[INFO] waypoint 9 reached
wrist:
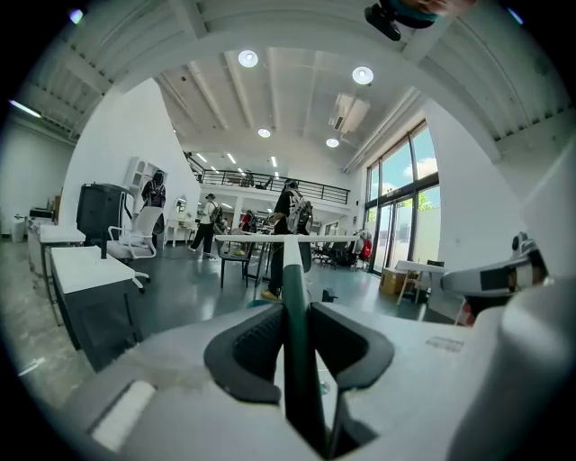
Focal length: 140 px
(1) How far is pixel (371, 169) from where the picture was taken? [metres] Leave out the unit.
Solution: 4.82
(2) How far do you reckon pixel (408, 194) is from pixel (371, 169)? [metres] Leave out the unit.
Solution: 2.61
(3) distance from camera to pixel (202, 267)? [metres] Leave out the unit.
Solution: 2.13
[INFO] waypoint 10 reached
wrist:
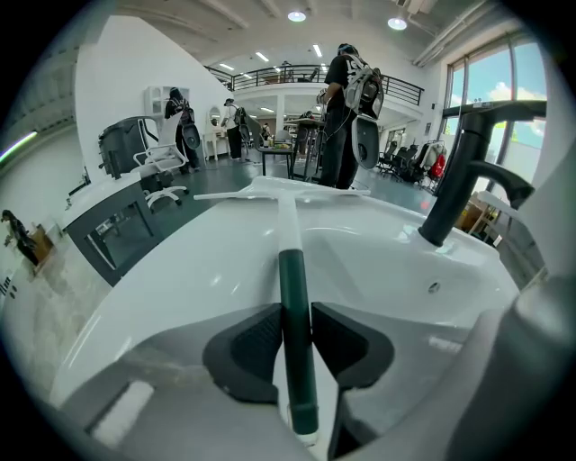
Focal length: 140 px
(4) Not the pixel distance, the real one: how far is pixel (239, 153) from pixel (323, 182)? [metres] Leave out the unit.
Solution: 2.89
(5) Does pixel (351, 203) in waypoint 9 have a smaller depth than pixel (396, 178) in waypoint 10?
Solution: no
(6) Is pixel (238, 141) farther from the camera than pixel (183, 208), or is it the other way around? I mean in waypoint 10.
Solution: pixel (238, 141)
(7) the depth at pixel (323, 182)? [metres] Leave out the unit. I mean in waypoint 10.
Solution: 1.23
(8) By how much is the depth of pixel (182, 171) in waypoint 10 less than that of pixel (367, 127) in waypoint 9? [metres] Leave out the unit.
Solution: 1.72
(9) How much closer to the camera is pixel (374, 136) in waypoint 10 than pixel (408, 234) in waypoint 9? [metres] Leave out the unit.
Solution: 1.85
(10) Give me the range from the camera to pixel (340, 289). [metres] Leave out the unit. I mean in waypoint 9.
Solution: 2.27
